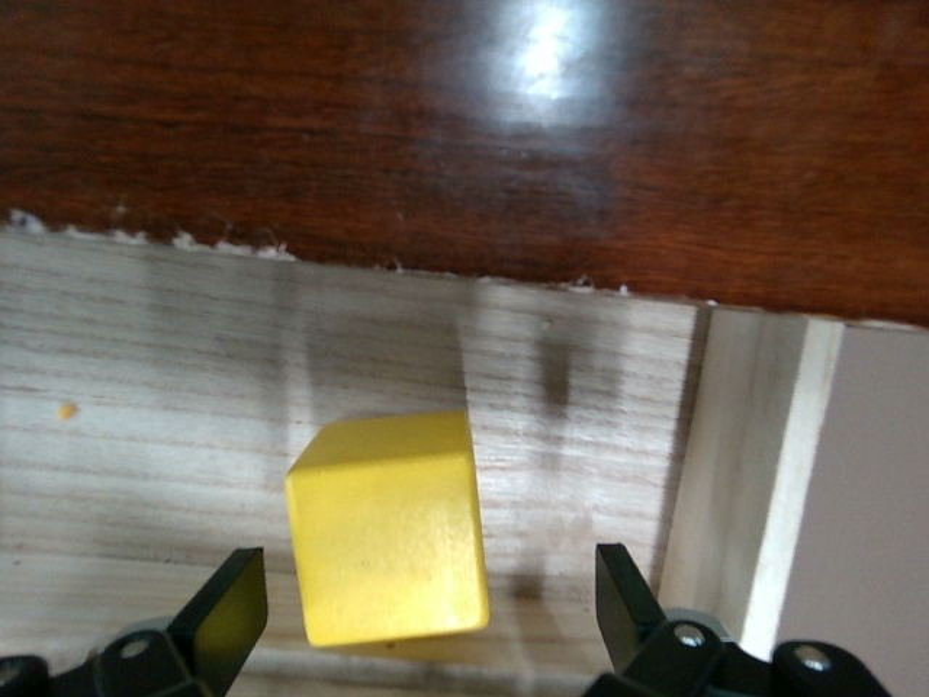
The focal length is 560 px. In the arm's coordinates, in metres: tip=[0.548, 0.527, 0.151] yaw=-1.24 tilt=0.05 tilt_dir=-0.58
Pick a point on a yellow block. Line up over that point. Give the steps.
Yellow block: pixel (388, 530)
Spot straight below the gripper: (431, 555)
Gap right in the image ≈ -0.011 m
Gap up in the image ≈ 0.014 m
Image right, in the arm's axes = (cos(yaw), sin(yaw)) = (cos(-1.24), sin(-1.24)) = (0.325, -0.946)
Image up, in the arm's axes = (-sin(yaw), cos(yaw)) = (0.946, 0.325)
Move = gap right × image right + gap up × image up = -0.011 × (0.325, -0.946) + 0.014 × (0.946, 0.325) = (0.010, 0.015) m
Target = tip + move = (0.548, 0.527) + (0.010, 0.015) = (0.558, 0.542) m
Distance to move = √(0.010² + 0.015²) = 0.018 m
Lined up to begin with (within 0.02 m)? 0.018 < 0.02, so yes
